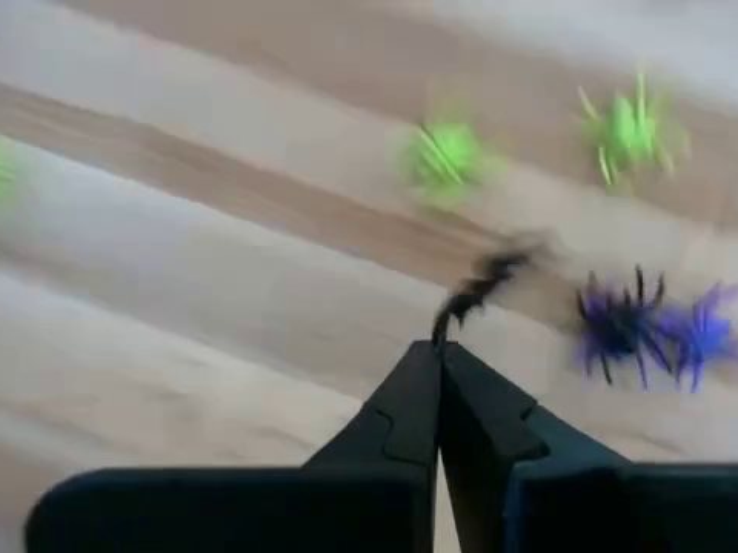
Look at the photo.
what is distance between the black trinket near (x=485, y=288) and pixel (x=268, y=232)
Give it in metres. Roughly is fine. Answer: The 3D distance between the black trinket near (x=485, y=288) and pixel (x=268, y=232) comes to 0.07 m.
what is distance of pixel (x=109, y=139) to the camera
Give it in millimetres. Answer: The range from the camera to pixel (x=109, y=139) is 162 mm.
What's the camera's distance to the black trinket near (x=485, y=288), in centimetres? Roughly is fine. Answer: Along the camera's viewing axis, the black trinket near (x=485, y=288) is 16 cm out.
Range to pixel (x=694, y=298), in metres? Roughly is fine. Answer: From the viewpoint of this photo, pixel (x=694, y=298) is 0.15 m away.
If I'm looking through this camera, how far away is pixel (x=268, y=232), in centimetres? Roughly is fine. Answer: Pixel (x=268, y=232) lies at roughly 16 cm from the camera.
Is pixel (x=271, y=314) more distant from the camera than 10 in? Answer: no
